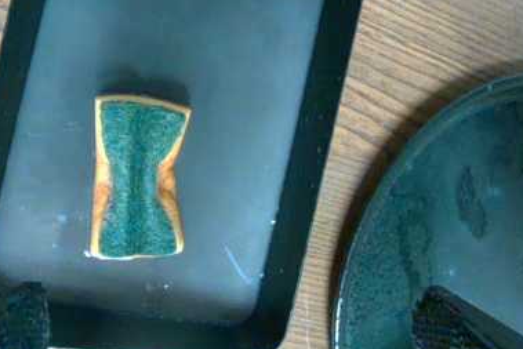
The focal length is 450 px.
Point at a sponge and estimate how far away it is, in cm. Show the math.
Location: (141, 122)
Opposite edges: (138, 257), (143, 97)
Apparent size = sqrt((143 - 138)**2 + (257 - 97)**2) = 160 px
Real size ~ 9.0 cm
Distance from the camera = focal length * real size / apparent size = 450 * 9.0 / 160 = 25.3 cm
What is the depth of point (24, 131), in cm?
26.2
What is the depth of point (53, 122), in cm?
26.6
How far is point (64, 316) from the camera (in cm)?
26.6
